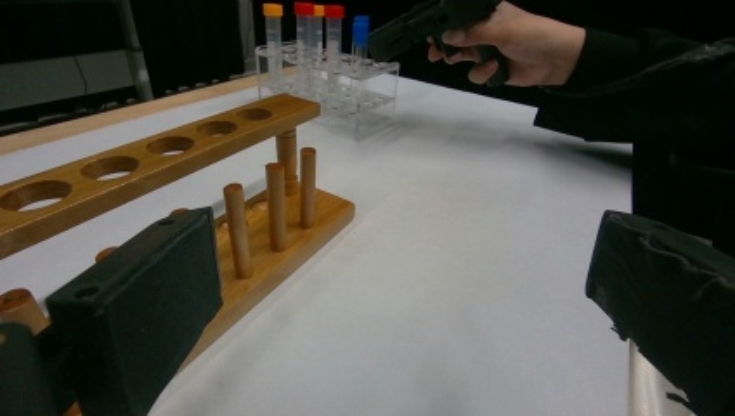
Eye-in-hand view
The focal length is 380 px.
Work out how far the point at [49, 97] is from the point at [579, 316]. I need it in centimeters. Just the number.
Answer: 188.3
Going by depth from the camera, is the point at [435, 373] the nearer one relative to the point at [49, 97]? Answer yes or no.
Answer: Yes.
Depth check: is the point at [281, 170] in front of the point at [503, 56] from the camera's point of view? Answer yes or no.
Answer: Yes.
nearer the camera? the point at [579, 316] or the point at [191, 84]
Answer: point at [579, 316]
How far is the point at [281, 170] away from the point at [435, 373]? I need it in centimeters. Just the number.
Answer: 13.3
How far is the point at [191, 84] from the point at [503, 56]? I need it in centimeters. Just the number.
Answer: 241.0
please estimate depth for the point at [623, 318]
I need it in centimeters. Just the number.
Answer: 7.9
